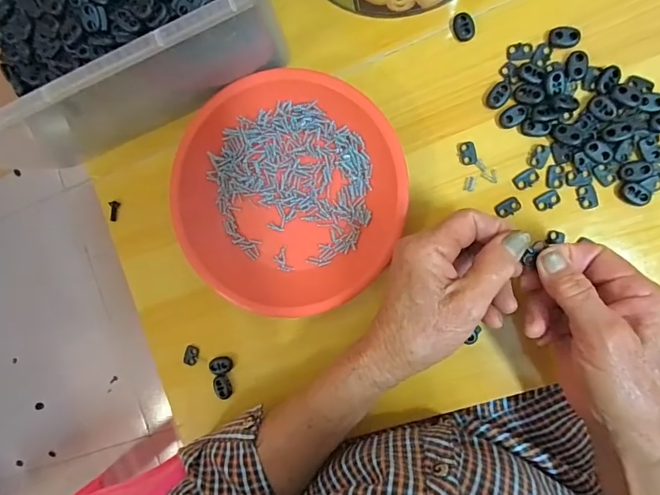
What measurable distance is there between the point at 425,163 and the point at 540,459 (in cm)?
25.5

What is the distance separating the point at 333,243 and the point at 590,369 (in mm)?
201

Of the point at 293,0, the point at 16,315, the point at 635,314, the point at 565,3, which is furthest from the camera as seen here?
the point at 16,315

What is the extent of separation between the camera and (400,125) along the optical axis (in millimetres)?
345

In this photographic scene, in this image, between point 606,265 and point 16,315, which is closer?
point 606,265

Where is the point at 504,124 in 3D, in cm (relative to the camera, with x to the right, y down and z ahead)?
(13.7, -9.7, 33.0)

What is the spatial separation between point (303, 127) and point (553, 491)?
33.7 centimetres

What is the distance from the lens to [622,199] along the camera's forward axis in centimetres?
31.7

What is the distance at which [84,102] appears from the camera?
383mm

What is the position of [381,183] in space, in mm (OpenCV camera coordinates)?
(41, -51, 335)

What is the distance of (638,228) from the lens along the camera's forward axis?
0.318 meters

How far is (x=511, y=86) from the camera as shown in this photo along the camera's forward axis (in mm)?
327

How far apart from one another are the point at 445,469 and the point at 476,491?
24 mm

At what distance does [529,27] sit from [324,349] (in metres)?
0.311

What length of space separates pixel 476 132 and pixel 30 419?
3.686 feet

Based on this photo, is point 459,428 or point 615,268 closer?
point 615,268

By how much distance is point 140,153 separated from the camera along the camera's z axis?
41.8 cm

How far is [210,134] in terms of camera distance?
35.6cm

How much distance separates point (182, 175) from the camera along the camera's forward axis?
1.172 ft

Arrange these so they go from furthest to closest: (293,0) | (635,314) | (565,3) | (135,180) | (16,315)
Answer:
(16,315) → (135,180) → (293,0) → (565,3) → (635,314)

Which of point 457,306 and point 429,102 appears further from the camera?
point 429,102

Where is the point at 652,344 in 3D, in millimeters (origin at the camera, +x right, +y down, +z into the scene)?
(181, 55, 236)

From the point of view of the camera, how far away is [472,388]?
345 mm
